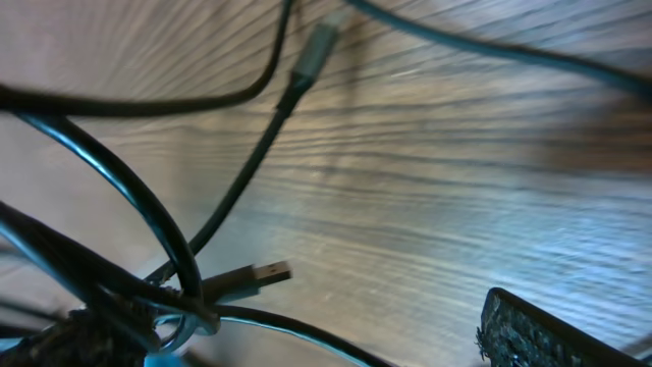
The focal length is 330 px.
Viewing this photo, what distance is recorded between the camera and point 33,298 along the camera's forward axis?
2.342 feet

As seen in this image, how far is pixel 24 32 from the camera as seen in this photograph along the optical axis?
0.40 metres

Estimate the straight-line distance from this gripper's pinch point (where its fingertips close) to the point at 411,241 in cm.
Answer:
7.8

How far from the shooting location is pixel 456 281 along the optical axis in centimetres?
15.3

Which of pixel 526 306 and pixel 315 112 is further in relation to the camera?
pixel 315 112

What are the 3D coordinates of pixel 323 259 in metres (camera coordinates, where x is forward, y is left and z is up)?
(0.210, 0.000, -0.050)

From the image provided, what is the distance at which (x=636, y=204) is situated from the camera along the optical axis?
0.10 m

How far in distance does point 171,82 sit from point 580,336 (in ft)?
0.84

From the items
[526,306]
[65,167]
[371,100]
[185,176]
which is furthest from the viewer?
[65,167]

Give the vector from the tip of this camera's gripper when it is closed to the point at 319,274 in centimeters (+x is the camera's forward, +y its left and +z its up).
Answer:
(12.6, 0.2, -2.8)

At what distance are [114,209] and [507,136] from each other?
519 millimetres

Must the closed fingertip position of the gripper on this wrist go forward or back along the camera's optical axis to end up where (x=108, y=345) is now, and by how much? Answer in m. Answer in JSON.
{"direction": "back", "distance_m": 0.022}

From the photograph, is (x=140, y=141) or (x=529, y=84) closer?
(x=529, y=84)

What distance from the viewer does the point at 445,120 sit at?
12.6 centimetres

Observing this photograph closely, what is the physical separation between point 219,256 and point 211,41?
0.19 meters

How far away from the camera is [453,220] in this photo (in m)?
0.14

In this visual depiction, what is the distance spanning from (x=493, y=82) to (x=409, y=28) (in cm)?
3.6

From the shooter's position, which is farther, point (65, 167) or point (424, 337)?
point (65, 167)

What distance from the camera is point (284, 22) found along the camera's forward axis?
0.502 ft

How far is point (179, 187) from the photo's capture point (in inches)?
11.88

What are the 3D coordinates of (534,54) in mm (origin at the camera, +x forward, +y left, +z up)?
(101, -65, 39)

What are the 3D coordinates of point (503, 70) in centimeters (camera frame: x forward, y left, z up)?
(10.8, -5.9, 3.6)

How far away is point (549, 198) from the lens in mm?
115

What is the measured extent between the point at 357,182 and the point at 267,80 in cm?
7.3

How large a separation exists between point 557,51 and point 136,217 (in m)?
0.47

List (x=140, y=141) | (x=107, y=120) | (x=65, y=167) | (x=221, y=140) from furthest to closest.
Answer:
(x=65, y=167) → (x=107, y=120) → (x=140, y=141) → (x=221, y=140)

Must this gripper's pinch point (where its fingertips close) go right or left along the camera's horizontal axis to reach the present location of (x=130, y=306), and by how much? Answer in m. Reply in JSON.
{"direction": "left", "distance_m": 0.047}
